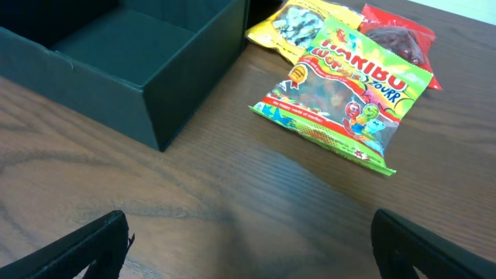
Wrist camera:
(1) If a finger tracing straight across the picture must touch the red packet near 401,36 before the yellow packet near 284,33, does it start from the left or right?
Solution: right
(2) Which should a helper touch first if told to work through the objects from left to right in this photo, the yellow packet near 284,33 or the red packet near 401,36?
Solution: the yellow packet
